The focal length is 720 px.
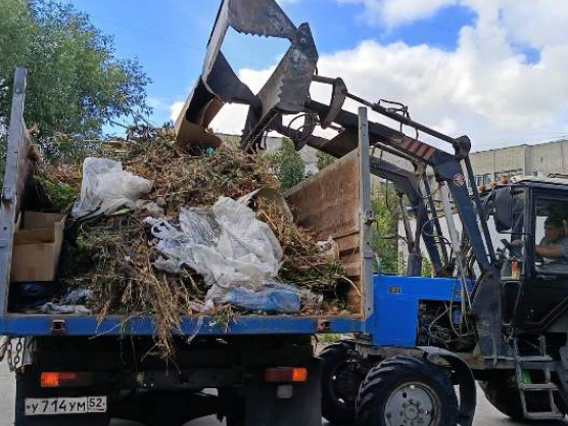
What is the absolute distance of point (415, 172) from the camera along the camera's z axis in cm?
722

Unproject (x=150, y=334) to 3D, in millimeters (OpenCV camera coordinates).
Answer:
(-817, 747, 4479)

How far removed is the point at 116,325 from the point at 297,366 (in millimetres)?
1342

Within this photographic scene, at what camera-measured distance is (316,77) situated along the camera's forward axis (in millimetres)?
6091

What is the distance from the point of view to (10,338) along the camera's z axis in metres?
5.01

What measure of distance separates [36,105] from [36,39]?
2577 mm

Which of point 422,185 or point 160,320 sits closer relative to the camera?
point 160,320

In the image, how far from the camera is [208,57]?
6041mm

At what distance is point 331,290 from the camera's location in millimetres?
5359

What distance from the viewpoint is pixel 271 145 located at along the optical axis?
7075mm

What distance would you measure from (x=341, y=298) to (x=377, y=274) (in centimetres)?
129

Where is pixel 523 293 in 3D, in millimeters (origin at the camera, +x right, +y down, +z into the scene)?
(2251, 758, 6693)

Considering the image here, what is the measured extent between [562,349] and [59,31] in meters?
19.8

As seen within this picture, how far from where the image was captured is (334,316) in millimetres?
4835

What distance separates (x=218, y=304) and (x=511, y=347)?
11.2ft

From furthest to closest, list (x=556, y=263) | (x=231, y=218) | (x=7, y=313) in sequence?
(x=556, y=263) → (x=231, y=218) → (x=7, y=313)

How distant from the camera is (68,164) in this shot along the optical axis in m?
6.59

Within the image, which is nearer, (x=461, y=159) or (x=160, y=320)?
(x=160, y=320)

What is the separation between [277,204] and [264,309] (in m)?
1.28

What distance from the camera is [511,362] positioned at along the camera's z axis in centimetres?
670

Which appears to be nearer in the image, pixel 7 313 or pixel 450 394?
pixel 7 313

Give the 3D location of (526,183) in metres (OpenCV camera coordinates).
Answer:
(2.32, -0.28, 6.81)

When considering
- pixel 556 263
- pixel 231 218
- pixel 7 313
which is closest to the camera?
pixel 7 313
